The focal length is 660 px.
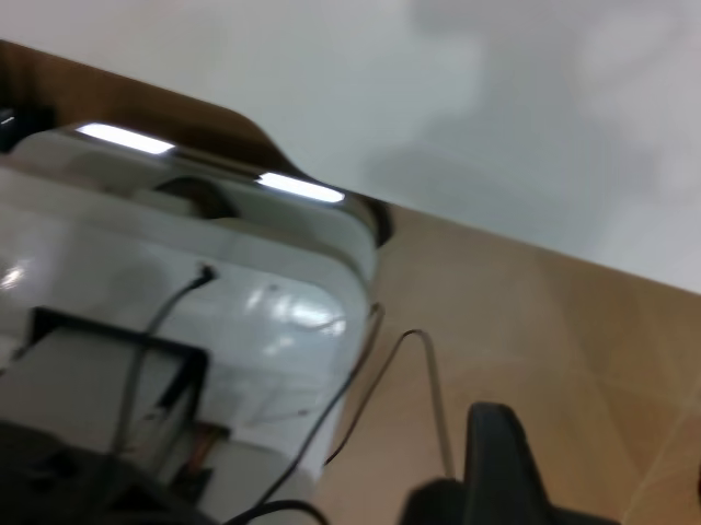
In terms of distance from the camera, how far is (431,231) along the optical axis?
914 mm

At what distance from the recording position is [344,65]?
36.9 centimetres

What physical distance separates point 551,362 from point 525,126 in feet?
2.26

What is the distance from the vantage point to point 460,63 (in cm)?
36.3

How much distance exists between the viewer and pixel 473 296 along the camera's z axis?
955mm

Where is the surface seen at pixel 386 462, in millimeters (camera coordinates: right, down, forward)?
(67, 316, 1085)

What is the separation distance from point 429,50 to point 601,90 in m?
0.10

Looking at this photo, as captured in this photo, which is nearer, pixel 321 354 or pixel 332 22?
pixel 332 22

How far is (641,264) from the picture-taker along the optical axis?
1.300ft

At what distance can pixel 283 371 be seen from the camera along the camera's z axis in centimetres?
46.1

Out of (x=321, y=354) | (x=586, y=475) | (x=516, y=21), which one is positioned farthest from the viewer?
(x=586, y=475)

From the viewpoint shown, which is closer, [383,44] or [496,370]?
[383,44]

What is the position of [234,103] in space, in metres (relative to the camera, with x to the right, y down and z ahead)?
(-0.063, -0.094, 0.382)

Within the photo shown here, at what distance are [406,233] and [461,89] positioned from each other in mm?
553

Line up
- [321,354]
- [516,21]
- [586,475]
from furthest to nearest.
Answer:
1. [586,475]
2. [321,354]
3. [516,21]

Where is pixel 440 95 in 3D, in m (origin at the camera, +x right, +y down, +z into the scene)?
(0.053, -0.096, 0.370)

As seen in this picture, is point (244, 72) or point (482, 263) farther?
point (482, 263)

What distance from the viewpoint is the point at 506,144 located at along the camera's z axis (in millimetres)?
376

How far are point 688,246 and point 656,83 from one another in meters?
0.10

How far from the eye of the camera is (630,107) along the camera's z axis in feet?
1.19

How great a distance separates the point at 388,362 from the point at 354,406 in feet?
0.31

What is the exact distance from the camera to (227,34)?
0.37 metres

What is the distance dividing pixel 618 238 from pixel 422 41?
16.1cm
